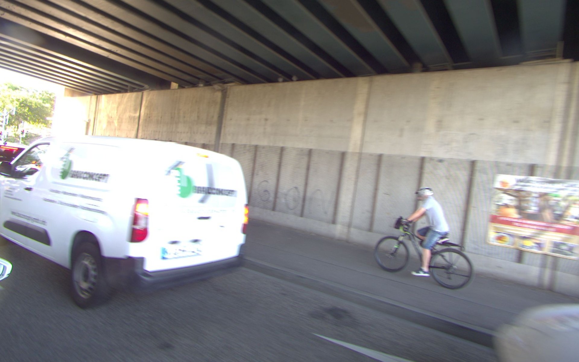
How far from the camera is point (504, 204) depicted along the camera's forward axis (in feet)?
20.9

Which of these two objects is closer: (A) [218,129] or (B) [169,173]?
(B) [169,173]

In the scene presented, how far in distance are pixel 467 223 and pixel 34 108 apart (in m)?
73.6

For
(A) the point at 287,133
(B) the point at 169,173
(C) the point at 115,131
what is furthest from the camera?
(C) the point at 115,131

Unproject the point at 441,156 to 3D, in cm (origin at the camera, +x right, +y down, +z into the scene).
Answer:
(361, -75, 712)

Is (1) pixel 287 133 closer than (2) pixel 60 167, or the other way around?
(2) pixel 60 167

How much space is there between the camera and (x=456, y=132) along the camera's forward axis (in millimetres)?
6986

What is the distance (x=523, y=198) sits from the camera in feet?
20.4

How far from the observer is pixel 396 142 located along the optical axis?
7680mm

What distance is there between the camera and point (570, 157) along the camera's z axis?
5935 mm

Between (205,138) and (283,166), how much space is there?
12.4 ft

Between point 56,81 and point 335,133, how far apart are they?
17.0m

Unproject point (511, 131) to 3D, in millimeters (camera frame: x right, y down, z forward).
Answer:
(4771, -1188, 6440)

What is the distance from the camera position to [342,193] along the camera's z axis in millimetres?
8382

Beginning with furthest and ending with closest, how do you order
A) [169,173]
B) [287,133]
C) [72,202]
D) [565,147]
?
[287,133], [565,147], [72,202], [169,173]

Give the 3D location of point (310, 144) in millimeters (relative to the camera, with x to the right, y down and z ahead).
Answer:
(588, -1292, 9018)

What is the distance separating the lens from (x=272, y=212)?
9.59 metres

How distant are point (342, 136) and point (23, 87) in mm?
88872

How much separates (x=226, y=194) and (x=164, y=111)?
10848 mm

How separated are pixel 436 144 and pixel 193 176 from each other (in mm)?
6077

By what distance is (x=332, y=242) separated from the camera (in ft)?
26.6

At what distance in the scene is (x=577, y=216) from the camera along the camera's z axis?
19.1ft

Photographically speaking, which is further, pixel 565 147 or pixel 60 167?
pixel 565 147
